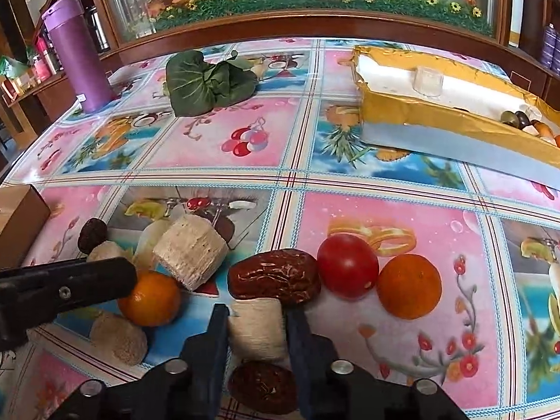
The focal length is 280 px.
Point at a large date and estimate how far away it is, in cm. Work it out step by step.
Pixel: (275, 274)
Endpoints: (227, 276), (319, 276)
Size in the image = 319 − 227 = 92 px
Real size ≈ 4.3 cm
Distance from the camera = focal length × real size ÷ size in the image = 280 × 4.3 ÷ 92 = 13.1 cm
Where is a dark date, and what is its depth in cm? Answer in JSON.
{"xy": [263, 385], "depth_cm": 10.4}
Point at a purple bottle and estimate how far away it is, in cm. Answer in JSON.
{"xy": [77, 54], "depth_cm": 30.8}
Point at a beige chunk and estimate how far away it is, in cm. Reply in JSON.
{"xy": [259, 328], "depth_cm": 10.8}
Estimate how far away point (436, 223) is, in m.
0.152
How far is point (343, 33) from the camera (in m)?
0.846
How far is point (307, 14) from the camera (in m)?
0.820
